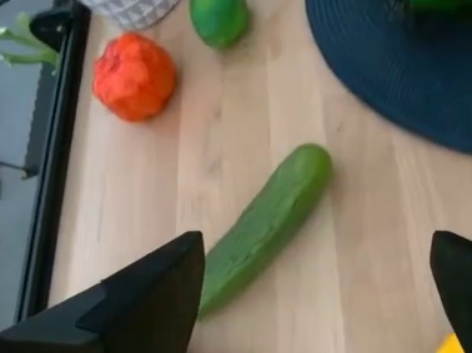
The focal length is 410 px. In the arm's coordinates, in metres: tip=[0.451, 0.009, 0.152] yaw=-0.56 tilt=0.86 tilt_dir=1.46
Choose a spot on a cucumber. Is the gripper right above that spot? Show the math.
Cucumber: pixel (260, 225)
Going straight down, the gripper lands at: (416, 306)
Error right in the picture ≈ -0.086 m
Error up in the picture ≈ 0.052 m
Picture right, in the arm's axes = (cos(yaw), sin(yaw)) = (cos(-0.56), sin(-0.56)) = (0.847, -0.531)
Picture up, in the arm's axes = (-sin(yaw), cos(yaw)) = (0.531, 0.847)
Move = error right × picture right + error up × picture up = -0.086 × (0.847, -0.531) + 0.052 × (0.531, 0.847) = (-0.045, 0.090) m
Target = tip + move = (0.451, 0.009) + (-0.045, 0.090) = (0.406, 0.099) m
Distance to move = √((-0.045)² + 0.090²) = 0.101 m
Lined up (within 0.02 m)? 0.101 ≥ 0.02, so no
